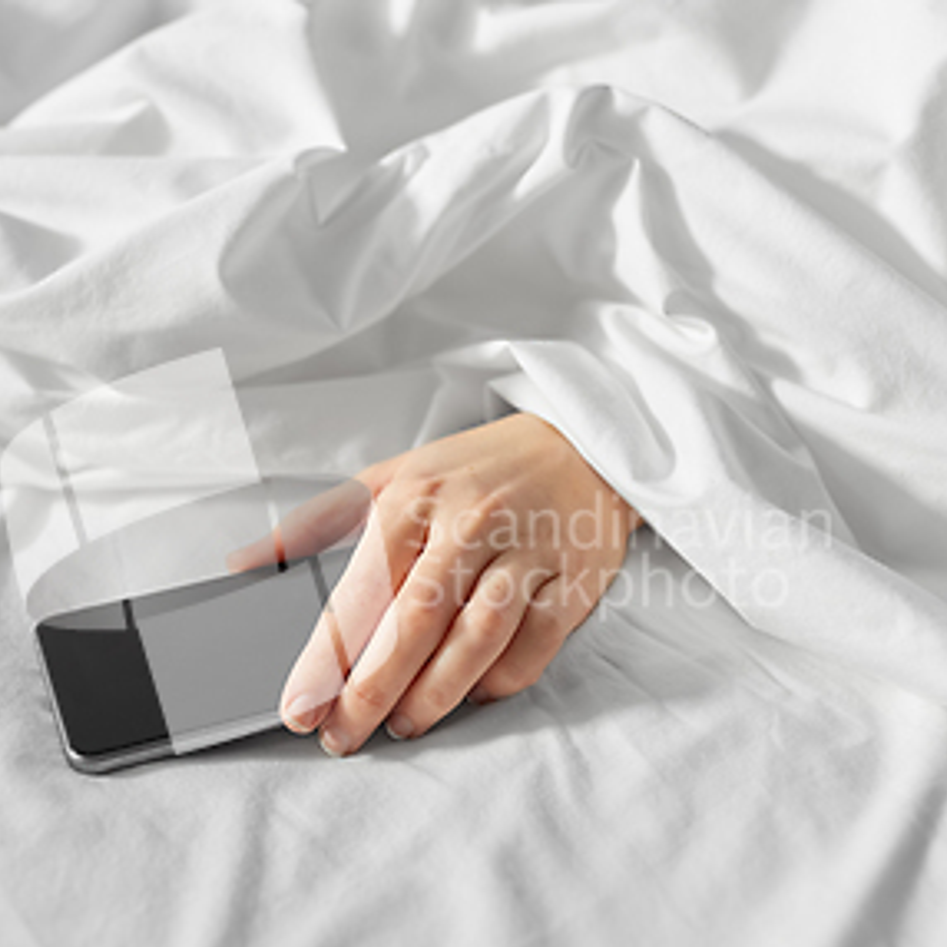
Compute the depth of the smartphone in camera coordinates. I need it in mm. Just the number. 569
